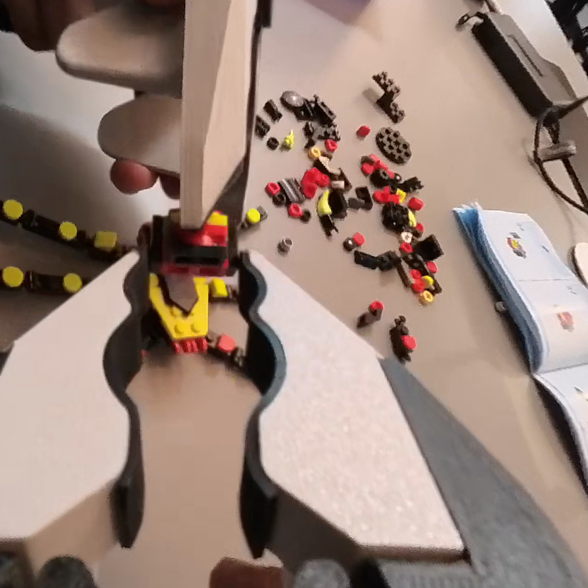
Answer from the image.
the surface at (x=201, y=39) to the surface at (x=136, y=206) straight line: 13 centimeters
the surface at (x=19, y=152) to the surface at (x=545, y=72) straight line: 58 centimeters
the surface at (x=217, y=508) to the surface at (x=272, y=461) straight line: 15 centimeters
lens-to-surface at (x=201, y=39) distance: 13 centimeters
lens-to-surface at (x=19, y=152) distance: 22 centimeters
